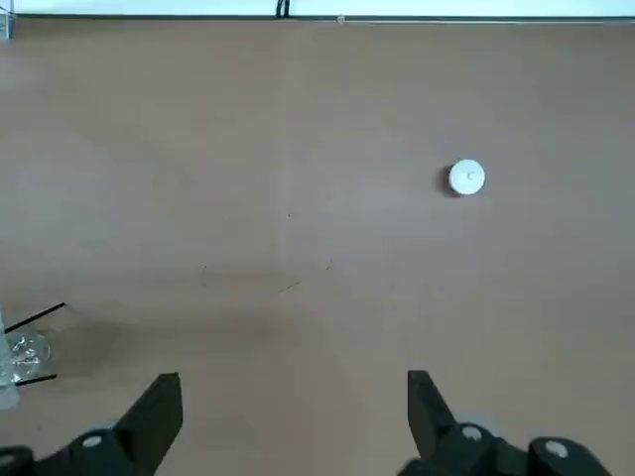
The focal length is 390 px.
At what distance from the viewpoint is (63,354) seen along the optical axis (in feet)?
1.976

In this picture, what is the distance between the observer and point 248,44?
23.45 inches

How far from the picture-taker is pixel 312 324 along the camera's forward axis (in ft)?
1.979

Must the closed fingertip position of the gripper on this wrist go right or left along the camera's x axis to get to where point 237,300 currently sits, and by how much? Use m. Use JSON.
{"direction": "left", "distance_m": 0.119}

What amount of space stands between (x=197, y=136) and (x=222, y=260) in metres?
0.197

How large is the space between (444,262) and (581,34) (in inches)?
16.35

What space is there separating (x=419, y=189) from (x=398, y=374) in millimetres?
292

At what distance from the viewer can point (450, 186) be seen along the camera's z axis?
59.8cm

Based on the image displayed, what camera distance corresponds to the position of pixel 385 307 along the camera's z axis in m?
0.603

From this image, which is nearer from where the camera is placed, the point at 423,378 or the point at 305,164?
the point at 423,378

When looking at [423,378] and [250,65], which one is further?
[250,65]

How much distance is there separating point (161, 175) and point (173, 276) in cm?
15.9

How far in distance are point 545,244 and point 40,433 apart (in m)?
0.852

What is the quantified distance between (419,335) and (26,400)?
629 mm

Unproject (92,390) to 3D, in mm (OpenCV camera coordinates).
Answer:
(-358, 239, 603)

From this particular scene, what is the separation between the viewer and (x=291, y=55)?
0.596 m

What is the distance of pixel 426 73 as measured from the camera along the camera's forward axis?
597 millimetres

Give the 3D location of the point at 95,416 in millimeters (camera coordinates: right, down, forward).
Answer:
(-354, 280, 604)

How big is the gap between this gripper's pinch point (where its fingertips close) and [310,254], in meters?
0.447

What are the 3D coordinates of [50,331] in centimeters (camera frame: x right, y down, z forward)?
(-42.4, 14.6, 60.2)

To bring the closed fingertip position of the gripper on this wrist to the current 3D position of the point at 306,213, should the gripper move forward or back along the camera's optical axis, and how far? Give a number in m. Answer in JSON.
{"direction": "forward", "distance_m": 0.445}

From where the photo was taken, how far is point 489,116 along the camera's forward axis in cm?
59.8

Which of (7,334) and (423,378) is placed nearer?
(423,378)

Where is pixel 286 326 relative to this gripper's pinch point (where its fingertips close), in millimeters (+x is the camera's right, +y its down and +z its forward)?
(-42, 82, 447)

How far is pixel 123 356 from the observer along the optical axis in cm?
60.3
